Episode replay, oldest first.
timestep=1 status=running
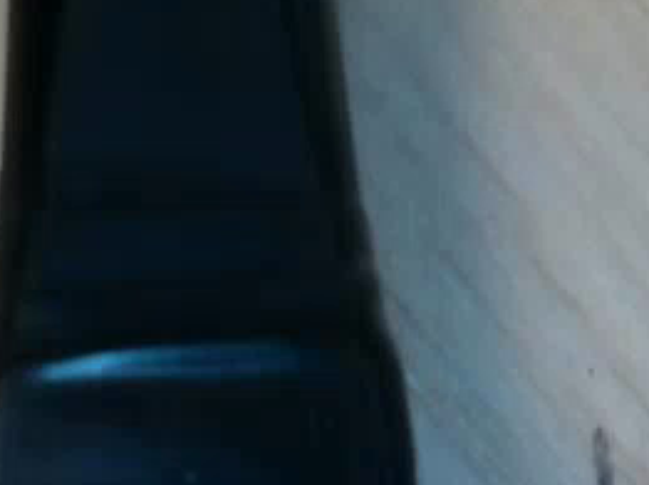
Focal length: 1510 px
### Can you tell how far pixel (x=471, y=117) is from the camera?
6.1 in

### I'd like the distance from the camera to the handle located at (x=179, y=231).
3.6 in

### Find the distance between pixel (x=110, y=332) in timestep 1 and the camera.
3.5 in

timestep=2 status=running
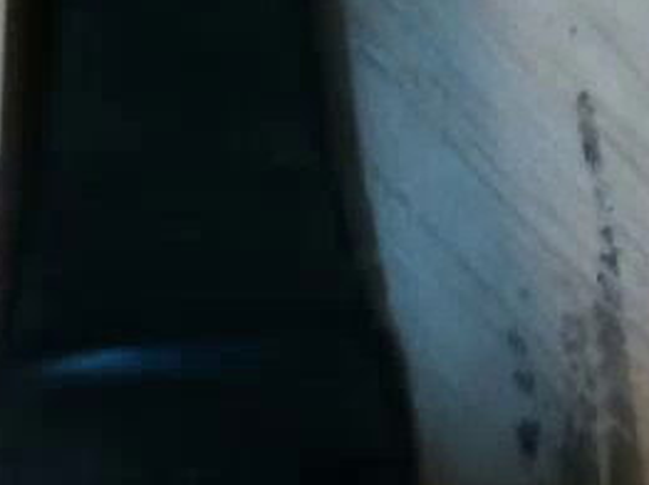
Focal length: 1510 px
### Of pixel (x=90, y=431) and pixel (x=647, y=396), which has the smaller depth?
pixel (x=90, y=431)

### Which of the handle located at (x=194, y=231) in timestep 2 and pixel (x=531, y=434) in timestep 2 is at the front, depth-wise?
the handle located at (x=194, y=231) in timestep 2

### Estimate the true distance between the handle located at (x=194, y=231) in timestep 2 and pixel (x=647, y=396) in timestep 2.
2.3 in

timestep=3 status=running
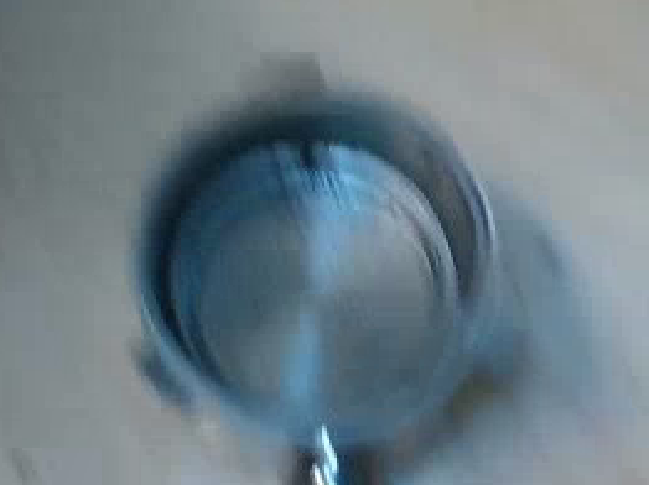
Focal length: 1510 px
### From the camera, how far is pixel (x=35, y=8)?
12.1 in

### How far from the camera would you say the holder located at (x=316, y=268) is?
11.3 in

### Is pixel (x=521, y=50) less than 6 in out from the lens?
nope

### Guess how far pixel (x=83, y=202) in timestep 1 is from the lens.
3.6 in

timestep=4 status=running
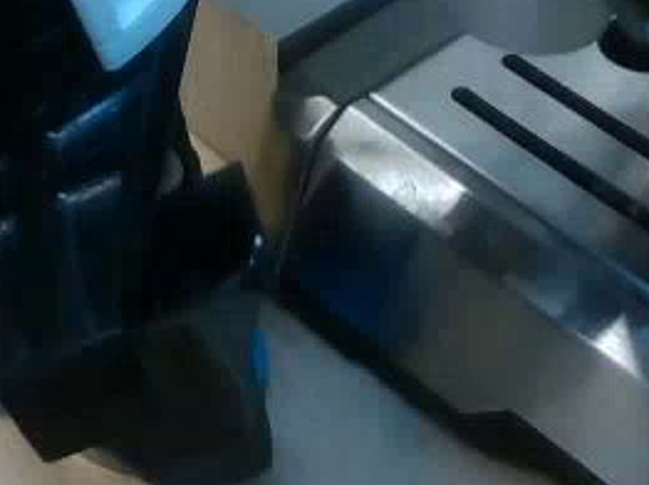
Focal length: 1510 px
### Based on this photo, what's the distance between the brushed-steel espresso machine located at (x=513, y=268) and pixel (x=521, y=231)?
0.3 in

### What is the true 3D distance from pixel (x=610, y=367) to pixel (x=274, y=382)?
3.4 in

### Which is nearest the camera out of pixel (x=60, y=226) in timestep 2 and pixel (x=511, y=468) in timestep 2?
pixel (x=60, y=226) in timestep 2

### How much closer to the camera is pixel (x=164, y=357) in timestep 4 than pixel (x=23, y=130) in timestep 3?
2.1 in

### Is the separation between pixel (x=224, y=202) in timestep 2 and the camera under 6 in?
yep

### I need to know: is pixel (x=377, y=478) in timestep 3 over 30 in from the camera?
nope

